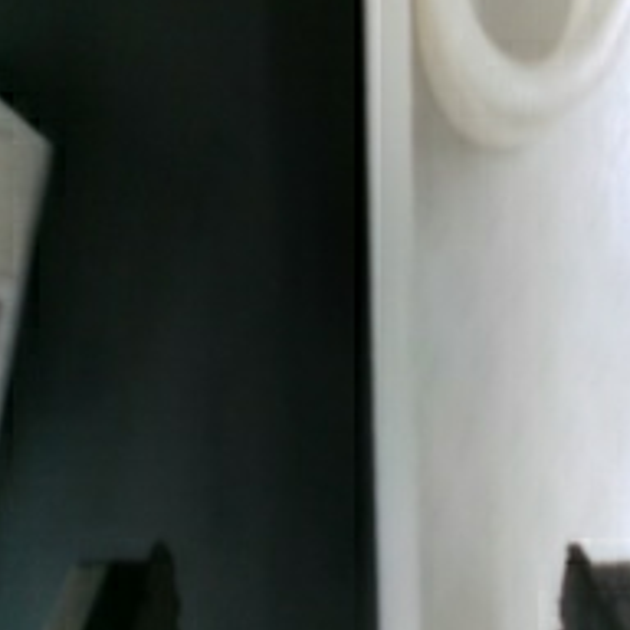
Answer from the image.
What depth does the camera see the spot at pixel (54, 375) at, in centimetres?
11.8 cm or so.
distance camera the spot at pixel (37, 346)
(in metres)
0.118 m, roughly.
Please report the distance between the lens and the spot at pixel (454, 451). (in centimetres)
Approximately 10.8 cm.
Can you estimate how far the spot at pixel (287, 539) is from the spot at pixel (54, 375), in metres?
I get 0.056 m.
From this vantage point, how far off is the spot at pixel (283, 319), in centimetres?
That's 11.1 cm.
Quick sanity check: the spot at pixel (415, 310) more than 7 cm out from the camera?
Yes
